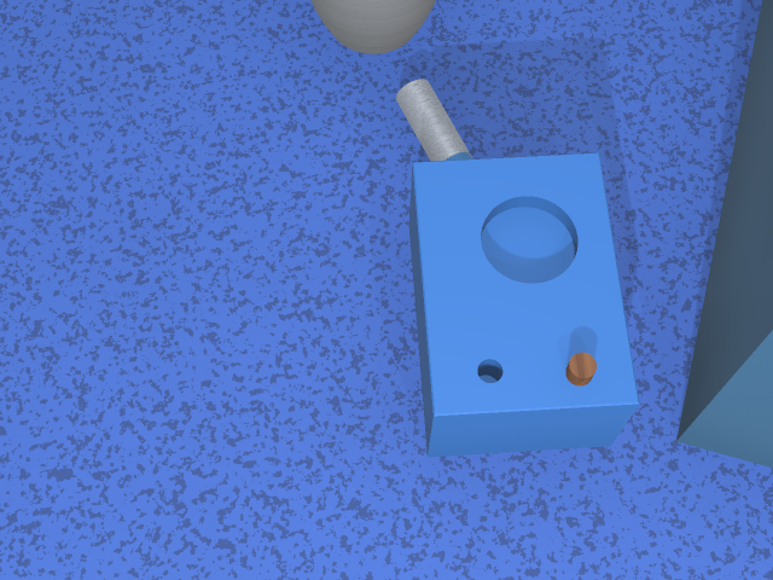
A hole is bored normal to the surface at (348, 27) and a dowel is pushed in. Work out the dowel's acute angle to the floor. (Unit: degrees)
10 degrees.

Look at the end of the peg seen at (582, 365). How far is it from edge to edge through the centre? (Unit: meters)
0.008 metres.

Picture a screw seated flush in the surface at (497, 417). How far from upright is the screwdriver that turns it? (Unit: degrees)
89 degrees.

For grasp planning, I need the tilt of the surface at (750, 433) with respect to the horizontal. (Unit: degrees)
90 degrees.

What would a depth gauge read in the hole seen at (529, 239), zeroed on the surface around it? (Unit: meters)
0.008 metres.

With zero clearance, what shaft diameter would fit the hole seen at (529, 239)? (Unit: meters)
0.032 metres.

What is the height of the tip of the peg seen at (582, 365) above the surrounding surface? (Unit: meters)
0.007 metres.

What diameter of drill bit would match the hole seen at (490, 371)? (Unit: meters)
0.008 metres.

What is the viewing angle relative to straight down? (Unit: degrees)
24 degrees.

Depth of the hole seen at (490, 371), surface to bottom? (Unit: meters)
0.015 metres.

